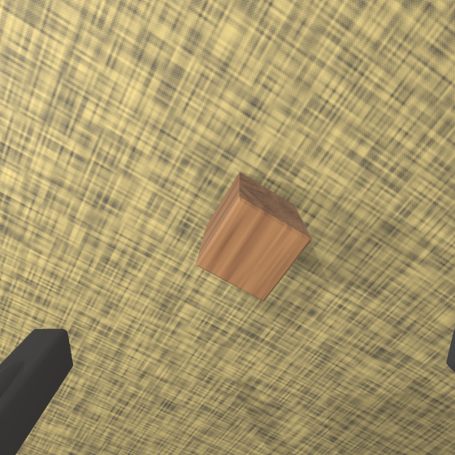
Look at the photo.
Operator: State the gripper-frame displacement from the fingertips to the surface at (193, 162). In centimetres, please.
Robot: 2.8 cm to the left, then 4.0 cm up, then 11.3 cm forward
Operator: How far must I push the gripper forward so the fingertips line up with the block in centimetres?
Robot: 6.1 cm
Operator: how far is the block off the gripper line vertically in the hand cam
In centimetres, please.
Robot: 1.0 cm up
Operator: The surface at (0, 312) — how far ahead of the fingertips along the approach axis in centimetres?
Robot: 13.1 cm
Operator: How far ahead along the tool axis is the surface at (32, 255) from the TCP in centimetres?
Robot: 12.5 cm
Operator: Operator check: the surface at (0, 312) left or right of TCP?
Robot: Left
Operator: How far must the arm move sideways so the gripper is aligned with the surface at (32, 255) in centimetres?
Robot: 13.9 cm to the left
